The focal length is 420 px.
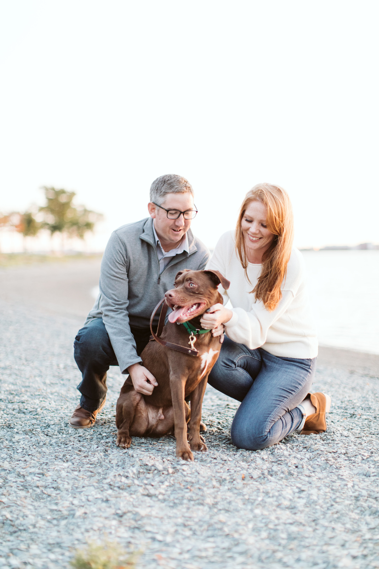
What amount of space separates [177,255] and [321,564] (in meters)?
2.65

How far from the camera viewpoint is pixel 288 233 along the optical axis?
354 cm

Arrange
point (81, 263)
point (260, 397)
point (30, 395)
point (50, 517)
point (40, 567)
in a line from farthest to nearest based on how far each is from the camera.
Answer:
point (81, 263)
point (30, 395)
point (260, 397)
point (50, 517)
point (40, 567)

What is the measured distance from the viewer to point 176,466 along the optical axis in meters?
3.01

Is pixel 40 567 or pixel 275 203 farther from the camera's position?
pixel 275 203

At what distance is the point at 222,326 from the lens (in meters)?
3.45

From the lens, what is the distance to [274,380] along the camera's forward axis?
3703mm

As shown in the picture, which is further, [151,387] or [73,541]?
[151,387]

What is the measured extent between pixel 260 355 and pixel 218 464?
122cm

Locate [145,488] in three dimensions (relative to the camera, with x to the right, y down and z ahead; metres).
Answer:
(-0.28, 1.32, 2.73)

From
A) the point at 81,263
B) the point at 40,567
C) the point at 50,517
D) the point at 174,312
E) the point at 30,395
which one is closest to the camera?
the point at 40,567

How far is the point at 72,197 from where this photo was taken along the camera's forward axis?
2724 inches

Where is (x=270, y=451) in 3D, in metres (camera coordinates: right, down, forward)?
(0.66, 1.36, 3.45)

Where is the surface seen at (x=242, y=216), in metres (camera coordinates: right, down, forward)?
(0.46, -0.59, 3.66)

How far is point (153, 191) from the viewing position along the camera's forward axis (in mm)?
3727

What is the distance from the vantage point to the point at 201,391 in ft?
11.3

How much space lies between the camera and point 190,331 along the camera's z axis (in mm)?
3248

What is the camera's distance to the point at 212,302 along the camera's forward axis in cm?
329

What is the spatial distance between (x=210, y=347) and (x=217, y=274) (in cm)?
59

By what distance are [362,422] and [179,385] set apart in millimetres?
2368

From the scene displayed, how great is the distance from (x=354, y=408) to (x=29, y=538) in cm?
394

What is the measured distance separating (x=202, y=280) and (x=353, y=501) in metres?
1.77
